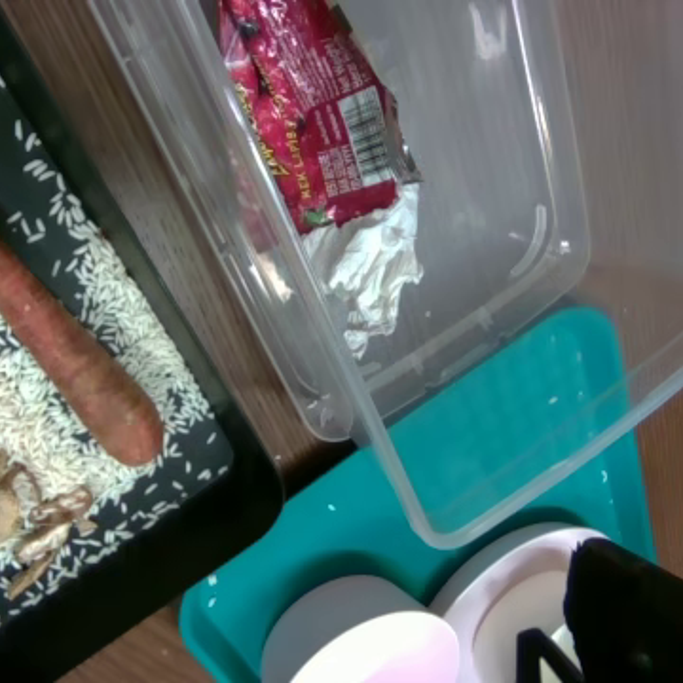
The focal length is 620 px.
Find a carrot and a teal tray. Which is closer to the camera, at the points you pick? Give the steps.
Carrot: at (103, 391), depth ~ 24.4 cm
Teal tray: at (342, 534), depth ~ 35.5 cm
Compare the depths: 24.4 < 35.5
Closer to the camera: carrot
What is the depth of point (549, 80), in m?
0.302
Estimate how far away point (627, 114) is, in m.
0.276
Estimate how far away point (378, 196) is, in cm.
23.3
